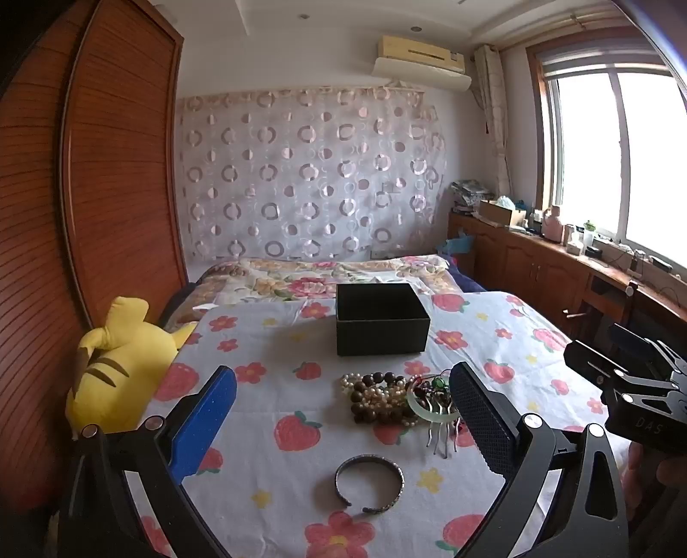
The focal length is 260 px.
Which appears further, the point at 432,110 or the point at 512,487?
the point at 432,110

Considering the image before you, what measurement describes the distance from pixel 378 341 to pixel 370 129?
6.784 feet

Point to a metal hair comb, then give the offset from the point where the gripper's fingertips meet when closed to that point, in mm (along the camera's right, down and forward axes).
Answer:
(446,437), offset (107, 116, 99)

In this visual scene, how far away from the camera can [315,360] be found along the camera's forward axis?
355mm

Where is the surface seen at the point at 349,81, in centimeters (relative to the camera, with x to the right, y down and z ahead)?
(5.2, -173.9, 168.0)

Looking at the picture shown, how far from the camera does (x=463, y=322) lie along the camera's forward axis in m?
0.438

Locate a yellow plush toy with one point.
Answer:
(116, 365)

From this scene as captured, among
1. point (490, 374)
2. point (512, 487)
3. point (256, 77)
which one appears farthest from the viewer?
point (256, 77)

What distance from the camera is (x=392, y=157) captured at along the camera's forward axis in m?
1.982

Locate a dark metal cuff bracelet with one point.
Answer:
(369, 483)

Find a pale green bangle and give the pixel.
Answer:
(430, 411)

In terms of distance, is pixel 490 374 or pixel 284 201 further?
pixel 284 201

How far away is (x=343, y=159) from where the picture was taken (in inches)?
76.68

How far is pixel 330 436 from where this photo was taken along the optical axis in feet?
0.790

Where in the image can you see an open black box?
(381, 320)

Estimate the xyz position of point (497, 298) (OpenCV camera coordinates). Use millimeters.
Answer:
(345, 14, 523)

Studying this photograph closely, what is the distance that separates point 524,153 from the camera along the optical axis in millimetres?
1575

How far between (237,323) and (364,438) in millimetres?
303

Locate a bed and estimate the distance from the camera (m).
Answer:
[326,275], 1.386 m

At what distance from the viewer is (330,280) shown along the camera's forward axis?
131.8 cm

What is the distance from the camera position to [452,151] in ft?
6.631

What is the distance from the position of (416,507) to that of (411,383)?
14.2 centimetres

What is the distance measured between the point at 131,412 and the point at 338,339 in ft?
1.562
